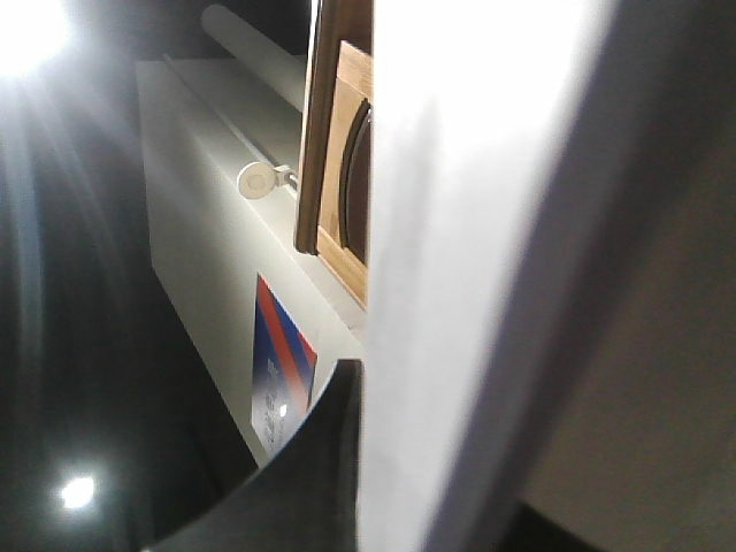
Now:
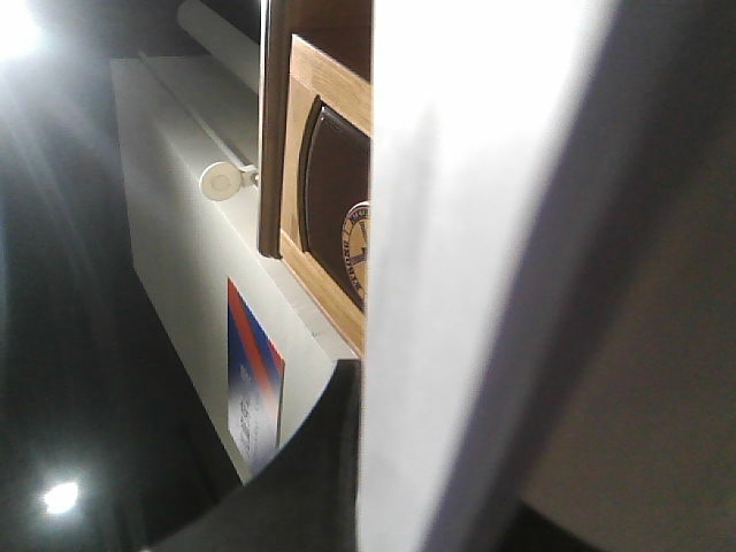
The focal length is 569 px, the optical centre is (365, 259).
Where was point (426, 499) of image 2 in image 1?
on the gripper
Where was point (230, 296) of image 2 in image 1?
[260, 292]
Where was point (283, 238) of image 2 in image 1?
[321, 235]
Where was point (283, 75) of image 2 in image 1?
[330, 79]
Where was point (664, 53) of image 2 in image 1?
on the gripper
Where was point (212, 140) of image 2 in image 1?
[240, 141]
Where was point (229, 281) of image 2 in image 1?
[259, 277]
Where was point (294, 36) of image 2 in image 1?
[343, 42]
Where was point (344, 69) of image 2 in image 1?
hidden
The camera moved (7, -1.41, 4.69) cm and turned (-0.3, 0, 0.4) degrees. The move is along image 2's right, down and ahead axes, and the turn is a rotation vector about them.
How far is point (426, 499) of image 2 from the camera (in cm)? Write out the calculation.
In image 1: it moves with the camera, so can't triangulate
Depth by eye ≈ 6.9 cm
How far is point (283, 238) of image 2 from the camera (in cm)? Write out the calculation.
In image 1: (321, 235)
Lens distortion: small
Corrected for the turn = (321, 235) rotated by (0.3, 0, -0.4) degrees = (321, 232)
Disparity in x = 321 - 283 = 38 px
Pixels from centre = 321 - 365 = -44 px
Depth = (focal length × move right - pixels from centre × move ahead) / disparity = (569 × 7 - (-44) × 4.69) / 38 = (3983 - (-206.36)) / 38 = 4189.36 / 38 = 110.2 cm
